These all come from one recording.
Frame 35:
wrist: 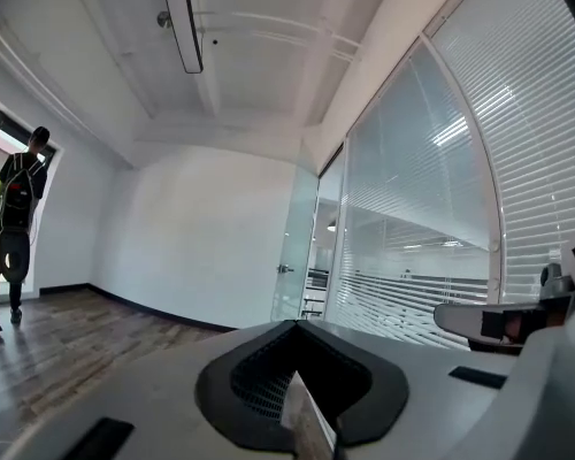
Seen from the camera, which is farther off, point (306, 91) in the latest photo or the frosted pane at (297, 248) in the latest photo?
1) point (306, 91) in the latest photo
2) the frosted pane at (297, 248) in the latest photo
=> 1
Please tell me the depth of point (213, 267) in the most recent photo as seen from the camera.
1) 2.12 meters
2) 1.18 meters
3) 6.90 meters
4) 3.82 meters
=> 1
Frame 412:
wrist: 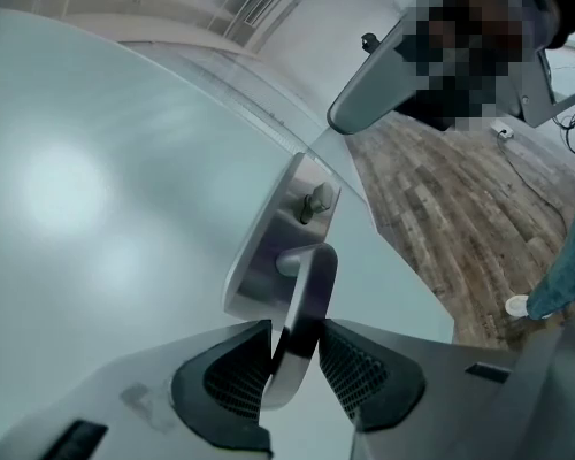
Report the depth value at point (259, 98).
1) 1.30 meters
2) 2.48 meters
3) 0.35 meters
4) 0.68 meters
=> 1
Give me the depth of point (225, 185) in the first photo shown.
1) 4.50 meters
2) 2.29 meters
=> 2
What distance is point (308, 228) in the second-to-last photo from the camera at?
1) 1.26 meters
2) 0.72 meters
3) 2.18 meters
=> 3
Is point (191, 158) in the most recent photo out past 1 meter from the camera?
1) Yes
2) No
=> 2
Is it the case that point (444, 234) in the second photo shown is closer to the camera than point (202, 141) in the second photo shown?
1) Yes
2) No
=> 2
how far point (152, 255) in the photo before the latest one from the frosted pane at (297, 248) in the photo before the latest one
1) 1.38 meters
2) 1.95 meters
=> 2
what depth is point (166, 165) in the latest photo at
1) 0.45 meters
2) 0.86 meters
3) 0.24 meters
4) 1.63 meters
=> 1
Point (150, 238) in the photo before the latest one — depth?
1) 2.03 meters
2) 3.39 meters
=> 1
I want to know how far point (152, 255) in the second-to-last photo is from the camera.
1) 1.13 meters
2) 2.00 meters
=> 2
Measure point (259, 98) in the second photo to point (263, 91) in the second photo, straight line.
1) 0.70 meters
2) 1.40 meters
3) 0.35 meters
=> 3
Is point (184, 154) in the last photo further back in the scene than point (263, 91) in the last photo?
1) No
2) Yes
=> 1
